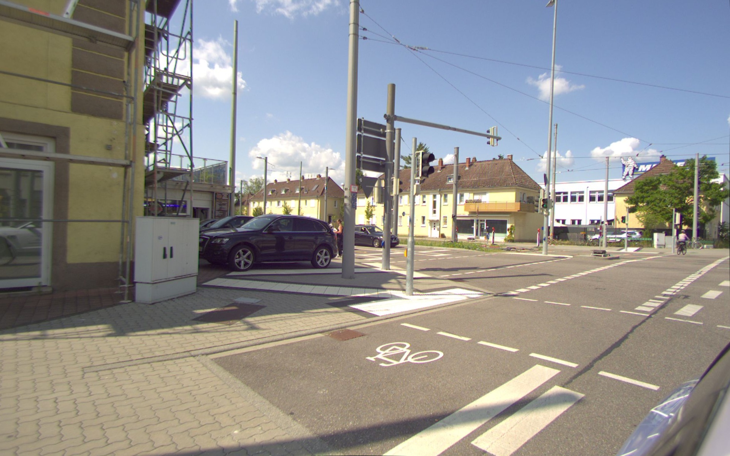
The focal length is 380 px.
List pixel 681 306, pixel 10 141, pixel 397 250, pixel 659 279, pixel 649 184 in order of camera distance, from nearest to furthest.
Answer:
pixel 10 141 → pixel 681 306 → pixel 659 279 → pixel 397 250 → pixel 649 184

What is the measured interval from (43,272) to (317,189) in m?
67.0

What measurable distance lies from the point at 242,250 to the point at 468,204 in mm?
39839

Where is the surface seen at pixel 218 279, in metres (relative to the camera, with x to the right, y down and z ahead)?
(-3.35, 1.26, 8.94)

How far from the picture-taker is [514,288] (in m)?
9.96

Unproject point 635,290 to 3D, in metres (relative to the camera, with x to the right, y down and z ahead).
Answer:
(6.85, 1.61, 9.39)

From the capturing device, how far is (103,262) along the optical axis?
718 cm

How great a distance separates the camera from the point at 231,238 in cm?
1023

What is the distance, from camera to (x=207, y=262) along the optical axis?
11.8 m

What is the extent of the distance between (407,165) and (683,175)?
4228 cm

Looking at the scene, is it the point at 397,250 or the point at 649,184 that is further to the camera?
the point at 649,184

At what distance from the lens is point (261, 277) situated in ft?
31.4

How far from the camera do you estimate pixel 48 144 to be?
22.2ft

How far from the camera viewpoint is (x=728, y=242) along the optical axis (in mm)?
38440

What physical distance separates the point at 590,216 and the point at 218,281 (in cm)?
7559

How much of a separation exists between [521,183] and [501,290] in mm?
38053

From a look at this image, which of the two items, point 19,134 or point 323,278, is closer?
point 19,134

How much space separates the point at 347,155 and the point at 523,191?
131 feet

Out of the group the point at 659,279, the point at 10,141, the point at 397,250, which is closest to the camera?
the point at 10,141

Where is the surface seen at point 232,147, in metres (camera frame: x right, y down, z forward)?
(-6.48, -3.71, 19.12)

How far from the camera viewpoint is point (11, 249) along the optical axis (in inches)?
336

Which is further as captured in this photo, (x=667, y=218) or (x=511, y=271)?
(x=667, y=218)

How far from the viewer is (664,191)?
3892 cm
